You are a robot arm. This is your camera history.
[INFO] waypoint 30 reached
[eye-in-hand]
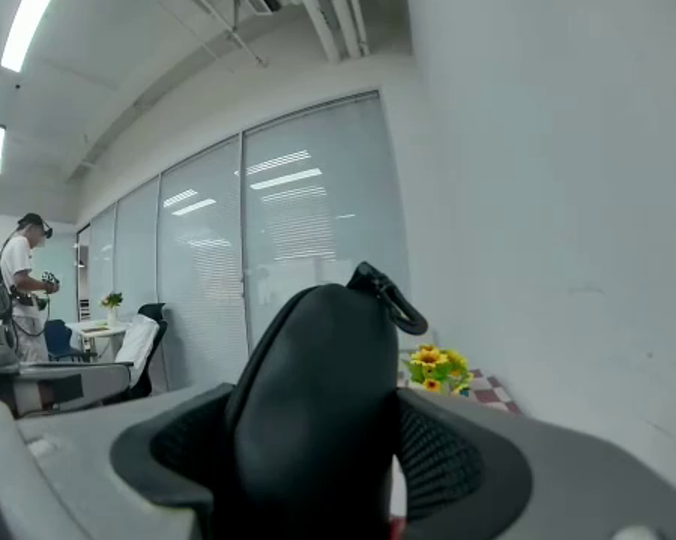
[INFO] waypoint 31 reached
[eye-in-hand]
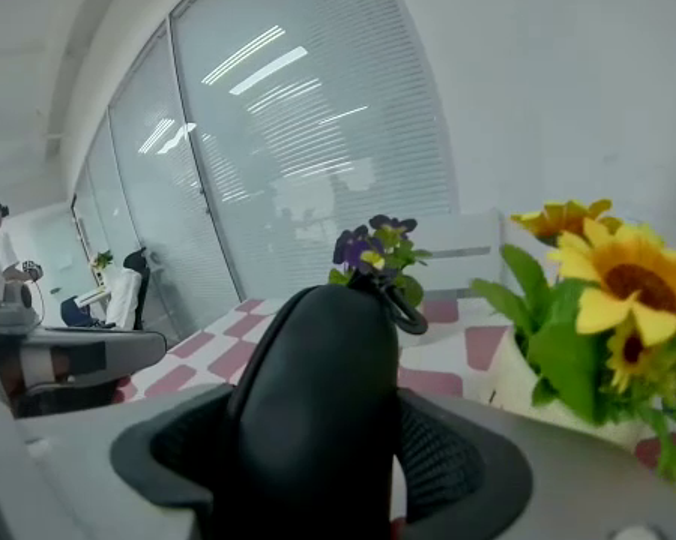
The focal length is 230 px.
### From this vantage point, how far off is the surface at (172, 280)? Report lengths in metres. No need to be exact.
About 1.4 m

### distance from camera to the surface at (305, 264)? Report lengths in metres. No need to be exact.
About 1.0 m

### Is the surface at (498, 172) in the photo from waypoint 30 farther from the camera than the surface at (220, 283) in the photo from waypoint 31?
No

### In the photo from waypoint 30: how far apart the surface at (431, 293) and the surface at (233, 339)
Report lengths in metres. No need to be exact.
About 1.4 m

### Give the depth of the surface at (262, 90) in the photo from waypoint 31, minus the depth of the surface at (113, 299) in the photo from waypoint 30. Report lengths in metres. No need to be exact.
-0.9 m

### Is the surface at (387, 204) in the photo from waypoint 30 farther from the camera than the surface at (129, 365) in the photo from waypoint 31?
Yes

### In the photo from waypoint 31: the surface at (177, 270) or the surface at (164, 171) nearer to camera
The surface at (164, 171)

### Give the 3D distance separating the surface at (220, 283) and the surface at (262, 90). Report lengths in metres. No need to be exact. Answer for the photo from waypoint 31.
About 1.0 m

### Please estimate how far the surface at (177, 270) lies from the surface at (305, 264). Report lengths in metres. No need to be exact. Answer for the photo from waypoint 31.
About 1.1 m

